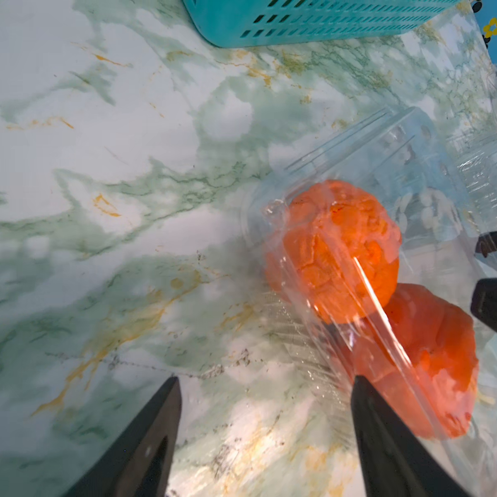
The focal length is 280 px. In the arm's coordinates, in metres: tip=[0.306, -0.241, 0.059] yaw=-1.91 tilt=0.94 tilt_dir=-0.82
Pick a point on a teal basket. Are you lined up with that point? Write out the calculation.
Teal basket: at (235, 23)
Spot straight below the gripper: (208, 374)
Error right in the image ≈ -0.009 m, ignoring height (the point only appears right of the landing spot because of the viewpoint)
Error up in the image ≈ 0.175 m
Image right, in the arm's axes = (cos(yaw), sin(yaw)) = (cos(-1.91), sin(-1.91)) = (-0.333, -0.943)
Image up, in the arm's axes = (-sin(yaw), cos(yaw)) = (0.943, -0.333)
Move = error right · image right + error up · image up = -0.009 · (-0.333, -0.943) + 0.175 · (0.943, -0.333) = (0.168, -0.050) m
Target = tip + move = (0.306, -0.241) + (0.168, -0.050) = (0.474, -0.291) m
Length of the move = √(0.168² + (-0.050)²) = 0.175 m
Lined up (within 0.02 m)? 0.175 ≥ 0.02, so no
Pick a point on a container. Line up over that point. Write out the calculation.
Container: at (362, 239)
Spot straight below the gripper: (208, 374)
Error right in the image ≈ 0.051 m
Error up in the image ≈ 0.057 m
Image right, in the arm's axes = (cos(yaw), sin(yaw)) = (cos(-1.91), sin(-1.91)) = (-0.333, -0.943)
Image up, in the arm's axes = (-sin(yaw), cos(yaw)) = (0.943, -0.333)
Move = error right · image right + error up · image up = 0.051 · (-0.333, -0.943) + 0.057 · (0.943, -0.333) = (0.037, -0.067) m
Target = tip + move = (0.306, -0.241) + (0.037, -0.067) = (0.343, -0.308) m
Length of the move = √(0.037² + (-0.067)²) = 0.077 m
Lined up already (within 0.02 m)? 0.077 ≥ 0.02, so no
